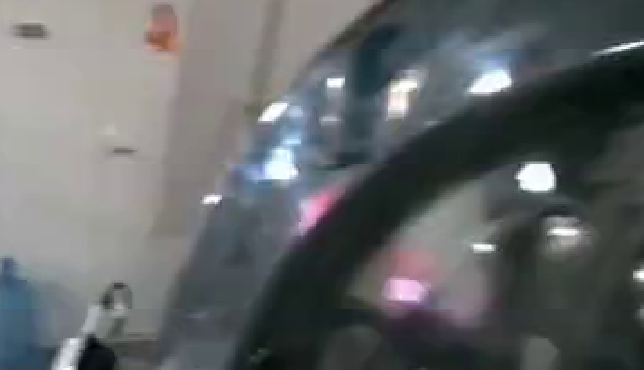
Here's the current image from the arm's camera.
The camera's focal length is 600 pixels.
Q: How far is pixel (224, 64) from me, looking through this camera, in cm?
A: 154.2cm
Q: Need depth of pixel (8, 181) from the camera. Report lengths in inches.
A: 118.7in
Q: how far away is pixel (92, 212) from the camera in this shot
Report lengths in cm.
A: 321.9cm
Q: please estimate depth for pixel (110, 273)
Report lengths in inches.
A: 128.2in
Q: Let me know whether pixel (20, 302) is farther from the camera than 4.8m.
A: No
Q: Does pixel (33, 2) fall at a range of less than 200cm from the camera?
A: No
